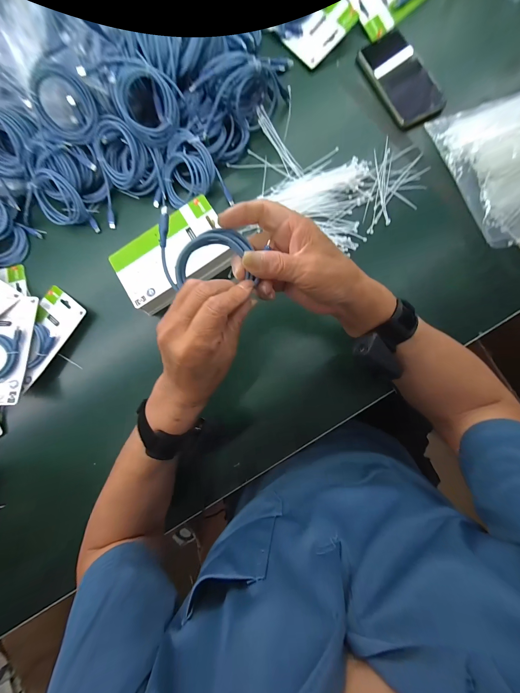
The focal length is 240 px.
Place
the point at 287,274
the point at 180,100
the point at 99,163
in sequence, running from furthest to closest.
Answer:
the point at 99,163, the point at 180,100, the point at 287,274

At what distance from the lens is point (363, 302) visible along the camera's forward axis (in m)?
0.24

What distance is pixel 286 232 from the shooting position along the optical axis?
0.746 ft

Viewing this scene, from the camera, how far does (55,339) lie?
0.40 metres

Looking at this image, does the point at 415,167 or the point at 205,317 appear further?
the point at 415,167

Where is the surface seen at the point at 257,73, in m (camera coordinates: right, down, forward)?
(-0.004, -0.386, 0.334)

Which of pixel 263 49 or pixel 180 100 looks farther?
pixel 263 49

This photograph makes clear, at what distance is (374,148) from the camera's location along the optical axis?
0.37 metres

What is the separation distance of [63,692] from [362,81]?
801mm

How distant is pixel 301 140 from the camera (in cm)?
40.3

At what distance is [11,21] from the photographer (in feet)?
0.98

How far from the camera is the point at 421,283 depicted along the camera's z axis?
0.44 metres

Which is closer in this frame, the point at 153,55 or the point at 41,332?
the point at 153,55

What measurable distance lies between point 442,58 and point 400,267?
1.373 feet

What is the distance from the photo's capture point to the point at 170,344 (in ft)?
0.64

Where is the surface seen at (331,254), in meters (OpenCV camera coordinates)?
(0.066, -0.085, 0.219)

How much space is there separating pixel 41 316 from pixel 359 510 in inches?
21.64

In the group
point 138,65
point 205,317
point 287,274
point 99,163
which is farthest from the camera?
point 99,163

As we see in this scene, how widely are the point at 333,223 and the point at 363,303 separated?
20.6 cm

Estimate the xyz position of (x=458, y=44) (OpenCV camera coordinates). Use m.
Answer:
(0.371, -0.566, 0.443)

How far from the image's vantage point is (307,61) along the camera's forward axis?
0.41m

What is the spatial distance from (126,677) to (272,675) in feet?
0.40

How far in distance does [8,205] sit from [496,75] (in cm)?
91.5
